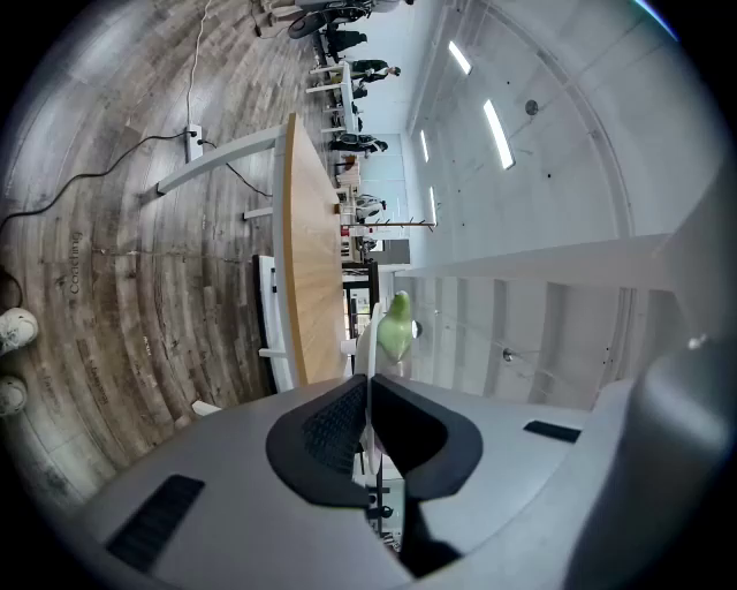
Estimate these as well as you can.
(1) What's the camera's distance to point column 370, row 203? No need to be exact.
Solution: 218 cm
(2) what depth is point column 498, row 360 at
No need to be exact.
Solution: 295 cm
(3) Under 40 cm from the camera, point column 215, row 297?
Solution: no
(4) So how far away from us is point column 334, row 312 in this picture? No need to be exact.
Solution: 88 cm
(5) Is the gap between the camera and point column 334, row 225 smaller than 50 cm?
Solution: no
